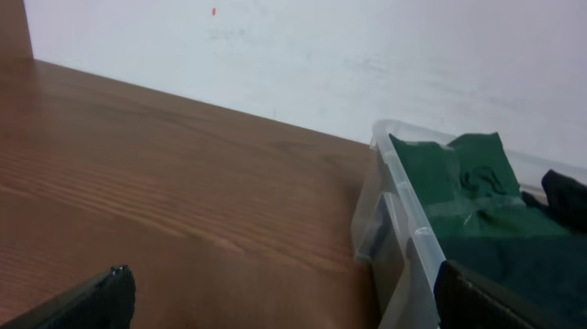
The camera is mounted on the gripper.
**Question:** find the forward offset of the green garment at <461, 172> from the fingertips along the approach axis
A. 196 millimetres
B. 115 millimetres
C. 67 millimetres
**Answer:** A

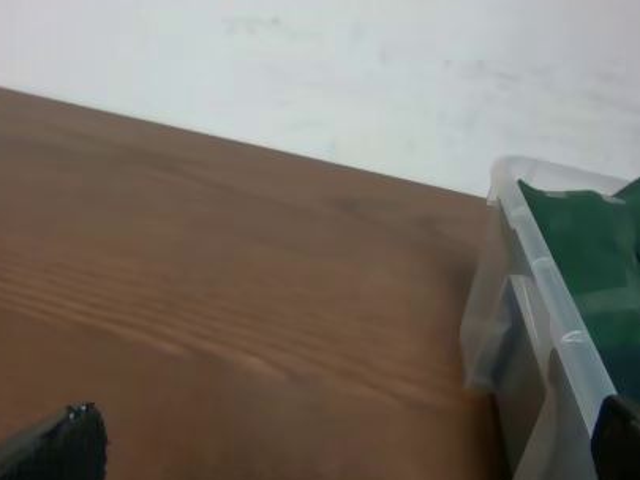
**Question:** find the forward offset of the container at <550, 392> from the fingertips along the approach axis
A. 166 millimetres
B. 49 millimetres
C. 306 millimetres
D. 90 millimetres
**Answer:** D

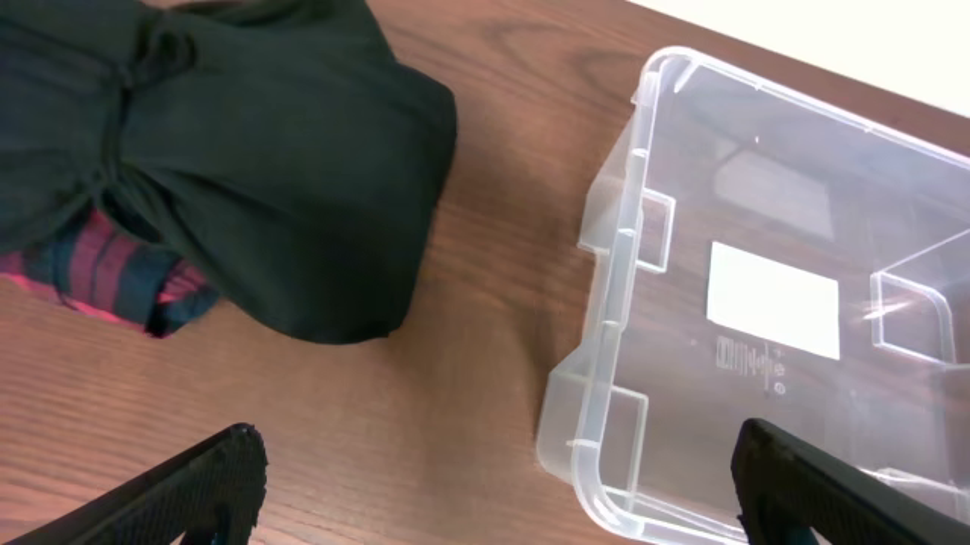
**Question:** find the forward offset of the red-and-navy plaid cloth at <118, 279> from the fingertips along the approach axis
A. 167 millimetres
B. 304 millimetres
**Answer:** A

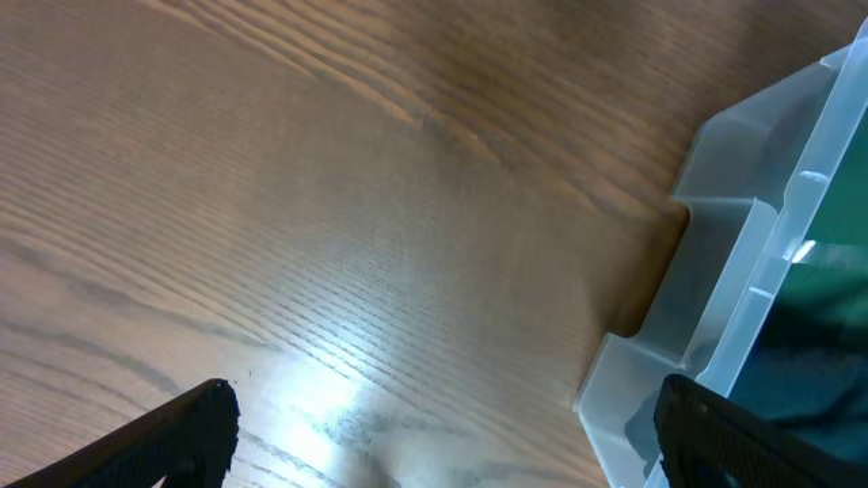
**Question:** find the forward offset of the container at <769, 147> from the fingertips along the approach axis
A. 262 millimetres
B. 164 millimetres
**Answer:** B

